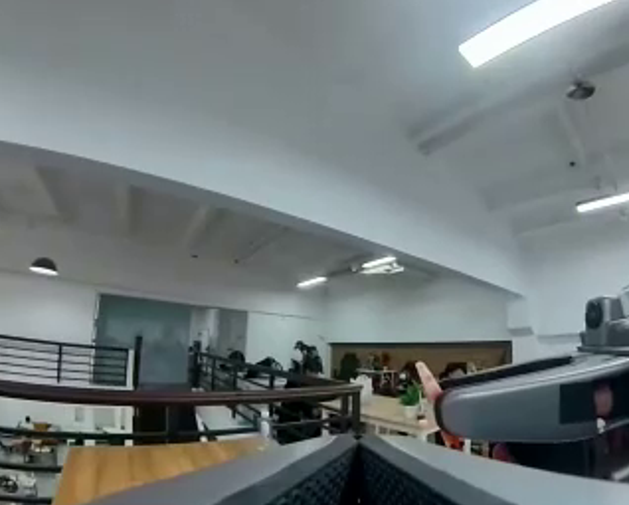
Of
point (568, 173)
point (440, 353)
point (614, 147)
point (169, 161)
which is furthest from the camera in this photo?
point (440, 353)

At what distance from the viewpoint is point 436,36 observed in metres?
2.00

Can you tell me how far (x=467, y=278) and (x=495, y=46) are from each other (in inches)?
97.55

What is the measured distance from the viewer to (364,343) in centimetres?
634.8

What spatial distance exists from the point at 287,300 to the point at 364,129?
5.22 meters

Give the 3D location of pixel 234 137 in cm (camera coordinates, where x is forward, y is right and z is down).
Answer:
(189.7, -51.8, -73.7)

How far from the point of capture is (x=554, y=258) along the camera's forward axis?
12.059ft

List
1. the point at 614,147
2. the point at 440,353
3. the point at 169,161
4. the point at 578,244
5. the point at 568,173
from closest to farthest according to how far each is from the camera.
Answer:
the point at 169,161, the point at 614,147, the point at 568,173, the point at 578,244, the point at 440,353

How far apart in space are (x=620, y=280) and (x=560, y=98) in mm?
2755

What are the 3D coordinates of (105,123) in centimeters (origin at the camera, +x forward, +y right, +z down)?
(147.9, -114.9, -72.2)

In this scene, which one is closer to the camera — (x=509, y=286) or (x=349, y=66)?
(x=349, y=66)

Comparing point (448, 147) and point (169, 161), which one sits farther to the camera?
point (448, 147)

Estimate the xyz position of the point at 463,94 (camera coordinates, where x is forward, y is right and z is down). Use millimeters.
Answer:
(2419, 1310, -1494)

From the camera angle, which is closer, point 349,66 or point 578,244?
point 349,66

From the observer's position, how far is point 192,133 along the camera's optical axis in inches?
68.90

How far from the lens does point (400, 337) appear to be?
571.5 centimetres

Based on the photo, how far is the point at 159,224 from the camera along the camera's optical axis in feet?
18.98

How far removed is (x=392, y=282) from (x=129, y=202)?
528.2 cm

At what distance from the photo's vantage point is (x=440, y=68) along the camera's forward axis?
2.24 m

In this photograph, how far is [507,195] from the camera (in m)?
3.56

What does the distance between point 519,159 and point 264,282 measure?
579.7cm

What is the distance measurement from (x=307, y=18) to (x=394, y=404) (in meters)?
3.19

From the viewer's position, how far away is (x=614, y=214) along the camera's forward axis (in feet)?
10.04
